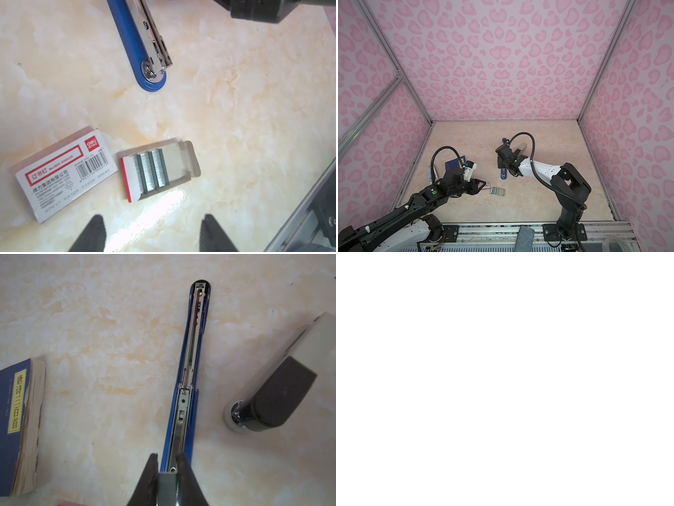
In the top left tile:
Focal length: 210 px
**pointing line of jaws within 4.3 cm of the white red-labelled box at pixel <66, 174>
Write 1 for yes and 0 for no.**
0

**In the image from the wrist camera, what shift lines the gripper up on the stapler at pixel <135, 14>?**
Shift 1.4 cm left and 6.7 cm up.

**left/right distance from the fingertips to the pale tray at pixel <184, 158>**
3.8 cm right, approximately.

